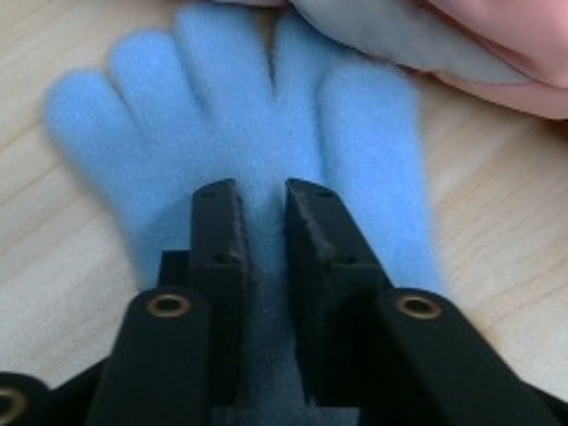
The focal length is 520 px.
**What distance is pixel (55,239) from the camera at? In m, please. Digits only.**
0.115

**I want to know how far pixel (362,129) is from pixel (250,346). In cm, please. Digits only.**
4.8

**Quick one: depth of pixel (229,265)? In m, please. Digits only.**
0.076

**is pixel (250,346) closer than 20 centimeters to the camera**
Yep

